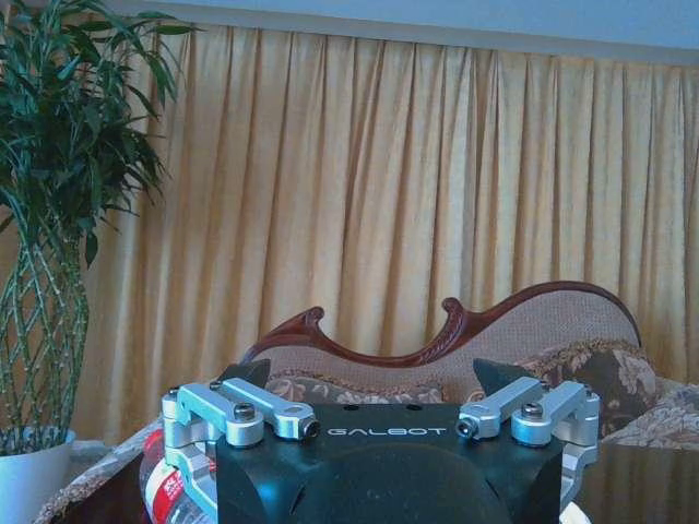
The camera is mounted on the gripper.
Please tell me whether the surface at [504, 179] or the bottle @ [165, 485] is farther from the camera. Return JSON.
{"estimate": "surface at [504, 179]"}
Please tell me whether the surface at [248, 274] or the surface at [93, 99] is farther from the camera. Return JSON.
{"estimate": "surface at [248, 274]"}
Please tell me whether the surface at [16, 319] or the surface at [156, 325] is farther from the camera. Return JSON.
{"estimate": "surface at [156, 325]"}
